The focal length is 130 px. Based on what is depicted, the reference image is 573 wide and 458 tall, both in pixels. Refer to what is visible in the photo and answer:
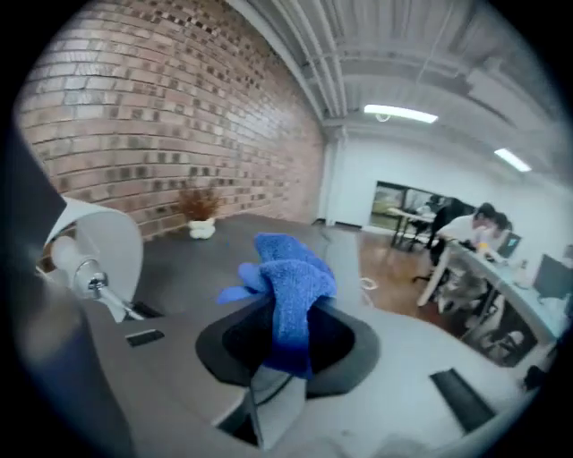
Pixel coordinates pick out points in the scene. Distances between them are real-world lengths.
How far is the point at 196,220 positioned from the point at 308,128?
218.7cm

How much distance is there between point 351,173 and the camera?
10.353ft

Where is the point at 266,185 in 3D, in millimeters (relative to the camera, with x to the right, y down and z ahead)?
(-196, -390, 1234)

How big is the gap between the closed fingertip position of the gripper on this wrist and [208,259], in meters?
0.392

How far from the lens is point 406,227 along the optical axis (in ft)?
8.001

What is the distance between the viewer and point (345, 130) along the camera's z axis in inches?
98.14

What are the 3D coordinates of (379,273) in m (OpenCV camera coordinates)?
(1.253, 0.635, 1.578)

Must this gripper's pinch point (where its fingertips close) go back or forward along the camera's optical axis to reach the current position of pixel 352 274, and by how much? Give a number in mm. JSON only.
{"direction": "forward", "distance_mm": 278}

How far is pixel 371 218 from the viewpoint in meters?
3.338

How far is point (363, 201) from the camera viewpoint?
10.605 ft

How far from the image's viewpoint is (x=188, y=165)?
561 millimetres

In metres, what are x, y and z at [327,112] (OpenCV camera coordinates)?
(0.903, -2.591, 2.436)

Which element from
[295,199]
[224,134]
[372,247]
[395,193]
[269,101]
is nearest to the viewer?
[224,134]

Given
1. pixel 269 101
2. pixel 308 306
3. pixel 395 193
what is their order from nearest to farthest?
pixel 308 306, pixel 269 101, pixel 395 193

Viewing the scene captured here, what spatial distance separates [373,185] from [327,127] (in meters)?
1.836

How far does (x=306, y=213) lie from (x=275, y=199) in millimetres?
1348

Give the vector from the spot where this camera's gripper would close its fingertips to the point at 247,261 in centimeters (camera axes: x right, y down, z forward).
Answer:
(-12.0, 5.9, 31.0)

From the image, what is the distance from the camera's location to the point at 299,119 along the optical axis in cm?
152.8

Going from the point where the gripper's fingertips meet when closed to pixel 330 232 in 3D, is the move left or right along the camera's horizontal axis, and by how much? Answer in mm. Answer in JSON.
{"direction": "right", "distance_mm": 256}

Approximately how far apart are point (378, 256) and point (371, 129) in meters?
2.634

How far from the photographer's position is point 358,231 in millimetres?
3274

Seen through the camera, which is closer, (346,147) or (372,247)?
(372,247)

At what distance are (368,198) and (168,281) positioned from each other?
386.8 cm

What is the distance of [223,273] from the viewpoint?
1.146 ft

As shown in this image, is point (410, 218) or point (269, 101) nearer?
point (269, 101)

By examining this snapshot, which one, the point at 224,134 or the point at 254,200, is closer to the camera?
the point at 224,134

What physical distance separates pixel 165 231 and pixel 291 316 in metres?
0.740
